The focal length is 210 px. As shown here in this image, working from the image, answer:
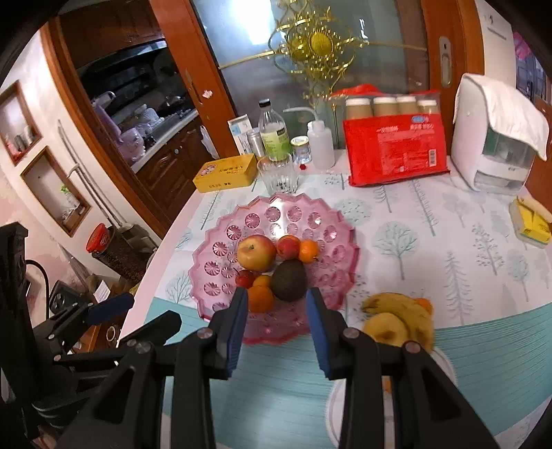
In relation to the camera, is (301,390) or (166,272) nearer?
(301,390)

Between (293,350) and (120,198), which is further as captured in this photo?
(120,198)

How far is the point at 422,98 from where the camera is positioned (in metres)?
0.328

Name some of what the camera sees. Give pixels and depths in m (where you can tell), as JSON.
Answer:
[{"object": "small orange fruit", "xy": [425, 304], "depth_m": 0.236}, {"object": "white plate", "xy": [445, 366]}]

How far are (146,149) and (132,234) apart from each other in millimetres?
601

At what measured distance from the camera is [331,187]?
48.5cm

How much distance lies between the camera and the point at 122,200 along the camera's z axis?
1076 mm

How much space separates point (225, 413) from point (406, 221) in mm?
480

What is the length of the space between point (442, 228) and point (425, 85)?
0.414 meters

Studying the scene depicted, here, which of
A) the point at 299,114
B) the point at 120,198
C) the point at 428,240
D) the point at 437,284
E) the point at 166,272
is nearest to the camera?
the point at 437,284

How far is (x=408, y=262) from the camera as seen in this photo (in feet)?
1.046

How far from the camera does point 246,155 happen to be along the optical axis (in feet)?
1.934

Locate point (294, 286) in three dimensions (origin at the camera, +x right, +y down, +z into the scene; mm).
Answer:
(25, 71, 298)

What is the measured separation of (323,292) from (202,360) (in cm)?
25.4

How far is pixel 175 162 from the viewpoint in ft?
4.545

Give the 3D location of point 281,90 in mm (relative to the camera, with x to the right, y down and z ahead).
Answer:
(12, -431, 511)

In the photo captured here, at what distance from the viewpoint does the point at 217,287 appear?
1.131ft

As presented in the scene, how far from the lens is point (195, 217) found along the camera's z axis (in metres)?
0.547
